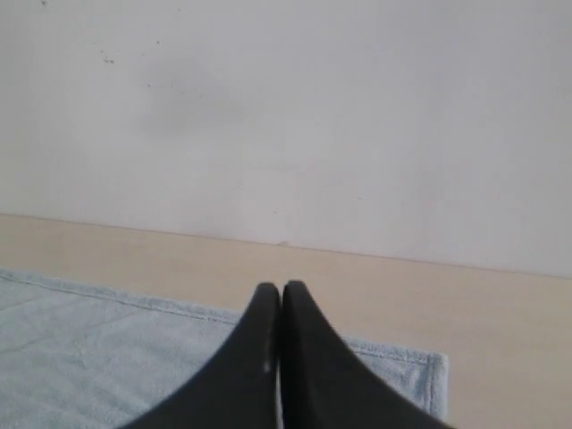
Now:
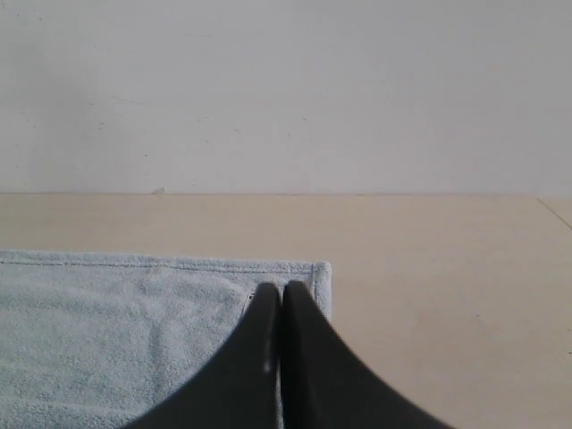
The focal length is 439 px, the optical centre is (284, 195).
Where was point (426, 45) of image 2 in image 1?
[569, 135]
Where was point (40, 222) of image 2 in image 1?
[187, 269]
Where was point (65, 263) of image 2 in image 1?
[208, 318]
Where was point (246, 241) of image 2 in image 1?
[363, 315]
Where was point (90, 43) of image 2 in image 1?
[238, 118]
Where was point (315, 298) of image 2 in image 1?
[431, 397]
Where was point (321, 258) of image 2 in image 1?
[435, 347]
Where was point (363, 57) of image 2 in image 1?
[496, 143]
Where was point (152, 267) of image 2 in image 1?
hidden
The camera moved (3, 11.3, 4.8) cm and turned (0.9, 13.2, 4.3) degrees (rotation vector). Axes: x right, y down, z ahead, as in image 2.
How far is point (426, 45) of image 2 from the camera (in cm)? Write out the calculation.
Same point in image 1: (569, 135)
Lens distortion: small
With the camera's turn undone = (569, 135) rotated by (-0.9, -13.2, -4.3) degrees = (437, 133)
Parallax in y = 133 - 45 = 88 px
Pixels from centre = 133 - 195 = -62 px
Depth = (focal length * move down - pixels from centre * move ahead) / parallax = (439 * 11.3 - (-62) * 4.8) / 88 = (4960.7 - (-297.6)) / 88 = 5258.3 / 88 = 59.8 cm
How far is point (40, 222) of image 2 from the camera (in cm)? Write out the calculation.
Same point in image 1: (187, 269)
Lens distortion: small
With the camera's turn undone = (187, 269) rotated by (-0.9, -13.2, -4.3) degrees = (80, 294)
Parallax in y = 294 - 222 = 72 px
Pixels from centre = 294 - 195 = 99 px
Depth = (focal length * move down - pixels from centre * move ahead) / parallax = (439 * 11.3 - 99 * 4.8) / 72 = (4960.7 - 475.2) / 72 = 4485.5 / 72 = 62.3 cm
